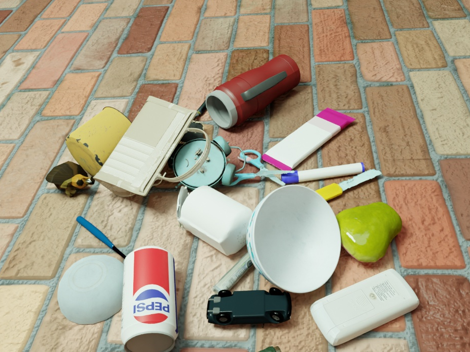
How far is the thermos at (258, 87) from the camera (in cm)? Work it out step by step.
Opposite edges: (210, 115), (296, 64)
Physical span across the line of sight ≈ 20.2 cm
Span in pixels = √((296 − 210)² + (115 − 64)²) = 100 px
Focal length ≈ 460 px
Distance = focal length × physical span ÷ span in pixels = 460 × 20.2 ÷ 100 = 92.9 cm
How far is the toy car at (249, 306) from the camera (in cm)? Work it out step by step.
Opposite edges: (206, 307), (291, 304)
Physical span across the line of sight ≈ 11.2 cm
Span in pixels = √((291 − 206)² + (307 − 304)²) = 85 px
Distance = focal length × physical span ÷ span in pixels = 460 × 11.2 ÷ 85 = 60.6 cm
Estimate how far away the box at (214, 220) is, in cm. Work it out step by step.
Opposite edges: (177, 198), (246, 236)
Physical span across the line of sight ≈ 11.9 cm
Span in pixels = √((246 − 177)² + (236 − 198)²) = 79 px
Distance = focal length × physical span ÷ span in pixels = 460 × 11.9 ÷ 79 = 69.3 cm
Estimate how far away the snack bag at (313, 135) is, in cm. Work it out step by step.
Opposite edges: (272, 165), (340, 112)
Physical span across the line of sight ≈ 16.1 cm
Span in pixels = √((340 − 272)² + (165 − 112)²) = 86 px
Distance = focal length × physical span ÷ span in pixels = 460 × 16.1 ÷ 86 = 86.1 cm
